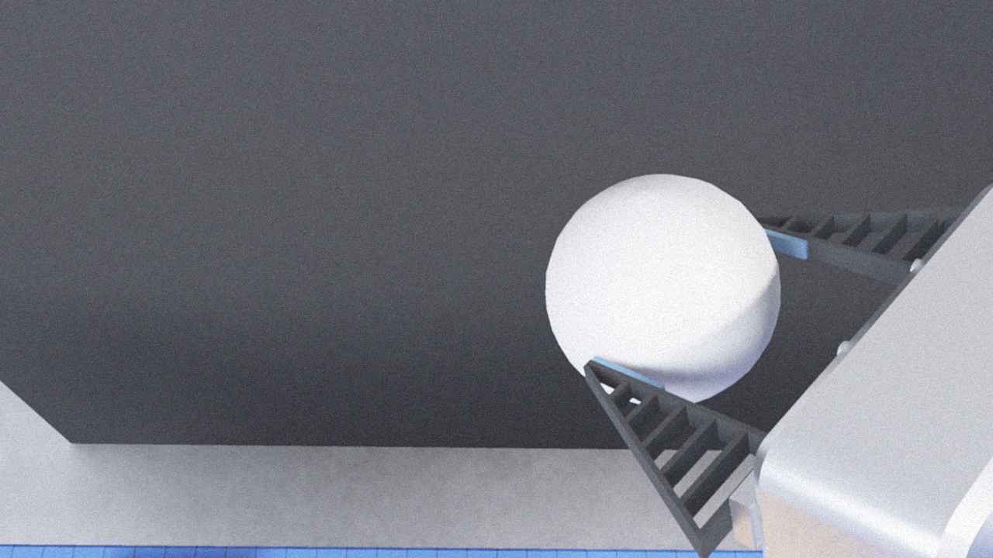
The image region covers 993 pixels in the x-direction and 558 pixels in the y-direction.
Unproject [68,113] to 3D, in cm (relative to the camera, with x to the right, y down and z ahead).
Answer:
(-26.2, -10.1, 61.9)

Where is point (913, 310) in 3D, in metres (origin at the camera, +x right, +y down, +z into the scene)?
(0.093, 0.007, 0.225)

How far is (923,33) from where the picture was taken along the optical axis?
1.810 feet

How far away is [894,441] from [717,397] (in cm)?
88.0

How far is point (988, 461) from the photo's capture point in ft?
0.618

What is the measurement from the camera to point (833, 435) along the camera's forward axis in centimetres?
20.2

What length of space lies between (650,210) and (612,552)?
0.341m

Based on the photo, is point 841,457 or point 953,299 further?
point 953,299

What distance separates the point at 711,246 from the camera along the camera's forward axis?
263 millimetres

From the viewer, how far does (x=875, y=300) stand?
84.9cm

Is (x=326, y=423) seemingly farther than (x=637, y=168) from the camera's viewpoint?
Yes

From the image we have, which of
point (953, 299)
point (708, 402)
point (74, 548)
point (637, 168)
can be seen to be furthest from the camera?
point (708, 402)

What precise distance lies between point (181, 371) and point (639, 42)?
627 millimetres

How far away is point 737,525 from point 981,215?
3.85 inches

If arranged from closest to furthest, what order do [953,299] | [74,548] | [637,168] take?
[953,299] < [74,548] < [637,168]

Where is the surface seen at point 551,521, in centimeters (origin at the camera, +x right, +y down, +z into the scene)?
(6.4, 28.2, 117.7)

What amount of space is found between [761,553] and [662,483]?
0.367 metres

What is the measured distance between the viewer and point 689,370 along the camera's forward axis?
0.267m

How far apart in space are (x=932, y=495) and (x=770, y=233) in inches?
4.88

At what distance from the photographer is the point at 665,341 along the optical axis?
0.262 m

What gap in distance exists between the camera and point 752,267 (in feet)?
0.876

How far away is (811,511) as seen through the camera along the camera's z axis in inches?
7.80
